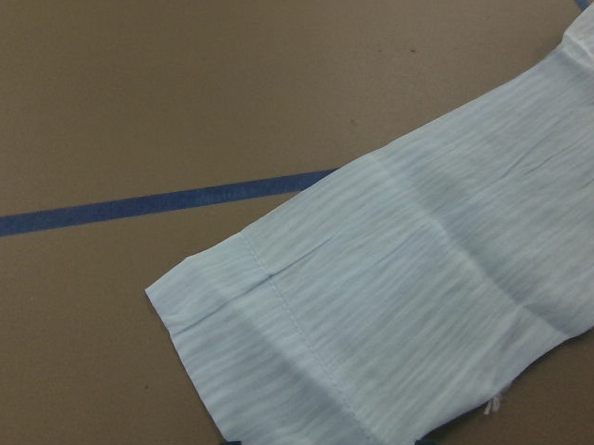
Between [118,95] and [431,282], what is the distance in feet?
0.609

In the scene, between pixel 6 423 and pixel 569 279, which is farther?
pixel 569 279

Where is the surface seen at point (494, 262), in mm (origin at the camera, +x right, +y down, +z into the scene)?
(93, 19, 207)

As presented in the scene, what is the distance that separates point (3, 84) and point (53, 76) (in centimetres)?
2.5

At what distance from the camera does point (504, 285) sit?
0.663ft

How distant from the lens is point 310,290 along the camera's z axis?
193mm

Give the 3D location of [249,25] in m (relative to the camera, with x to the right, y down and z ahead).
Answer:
(-0.029, -0.119, 0.265)

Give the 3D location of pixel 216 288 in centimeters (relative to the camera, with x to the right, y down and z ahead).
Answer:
(-3.5, 2.8, 18.9)

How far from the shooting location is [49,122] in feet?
0.723

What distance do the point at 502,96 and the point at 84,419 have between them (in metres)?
0.267

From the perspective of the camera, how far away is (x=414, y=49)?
269 millimetres

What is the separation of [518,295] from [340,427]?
0.334 ft

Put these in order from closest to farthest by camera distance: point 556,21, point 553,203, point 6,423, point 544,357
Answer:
point 6,423, point 544,357, point 553,203, point 556,21

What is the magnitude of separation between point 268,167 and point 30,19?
16.7 centimetres

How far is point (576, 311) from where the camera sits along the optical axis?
0.656 ft

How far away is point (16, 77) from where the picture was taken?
23.1cm

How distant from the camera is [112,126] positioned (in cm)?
22.3

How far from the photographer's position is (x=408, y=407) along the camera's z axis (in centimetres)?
17.4

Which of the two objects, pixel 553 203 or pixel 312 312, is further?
pixel 553 203

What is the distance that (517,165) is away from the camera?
0.772 feet

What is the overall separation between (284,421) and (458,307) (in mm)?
90

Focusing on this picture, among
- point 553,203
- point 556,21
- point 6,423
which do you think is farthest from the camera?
point 556,21

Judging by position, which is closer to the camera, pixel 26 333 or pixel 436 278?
pixel 26 333
